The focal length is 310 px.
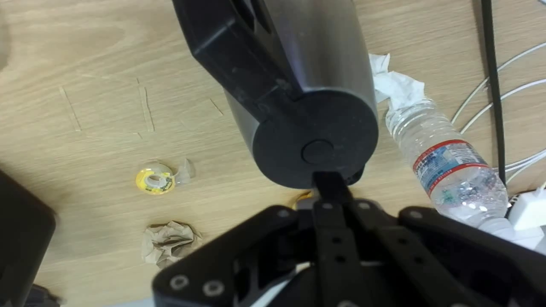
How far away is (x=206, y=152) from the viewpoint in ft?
1.492

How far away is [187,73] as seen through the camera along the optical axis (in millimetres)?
366

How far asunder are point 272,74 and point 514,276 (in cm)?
12.1

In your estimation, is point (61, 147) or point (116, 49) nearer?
point (116, 49)

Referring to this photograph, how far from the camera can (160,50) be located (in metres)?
0.343

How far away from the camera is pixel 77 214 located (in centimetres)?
52.6

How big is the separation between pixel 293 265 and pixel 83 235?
0.575 metres

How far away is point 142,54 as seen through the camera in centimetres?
34.5

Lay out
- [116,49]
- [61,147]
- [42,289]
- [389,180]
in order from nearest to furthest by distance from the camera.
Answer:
[116,49]
[61,147]
[389,180]
[42,289]

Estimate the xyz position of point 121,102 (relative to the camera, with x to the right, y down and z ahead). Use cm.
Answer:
(-18.5, -6.5, 38.3)

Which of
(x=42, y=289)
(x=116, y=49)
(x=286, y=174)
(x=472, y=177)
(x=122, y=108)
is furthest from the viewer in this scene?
(x=42, y=289)

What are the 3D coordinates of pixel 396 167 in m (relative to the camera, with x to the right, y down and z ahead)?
(0.196, 0.020, 0.497)

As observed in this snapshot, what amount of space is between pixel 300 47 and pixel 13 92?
0.366m

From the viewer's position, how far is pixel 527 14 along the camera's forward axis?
342 mm

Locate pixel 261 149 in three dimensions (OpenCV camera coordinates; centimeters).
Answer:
(-0.7, -0.3, 18.8)

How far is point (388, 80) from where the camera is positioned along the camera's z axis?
342 mm

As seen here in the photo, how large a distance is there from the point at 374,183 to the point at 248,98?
411 mm

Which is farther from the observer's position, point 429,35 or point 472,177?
point 429,35

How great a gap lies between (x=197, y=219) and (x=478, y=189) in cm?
43.5

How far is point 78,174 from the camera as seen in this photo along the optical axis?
1.515ft

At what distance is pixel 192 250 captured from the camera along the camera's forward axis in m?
0.571

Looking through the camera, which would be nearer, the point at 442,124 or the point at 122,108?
the point at 442,124

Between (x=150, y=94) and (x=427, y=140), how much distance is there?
32.3 centimetres
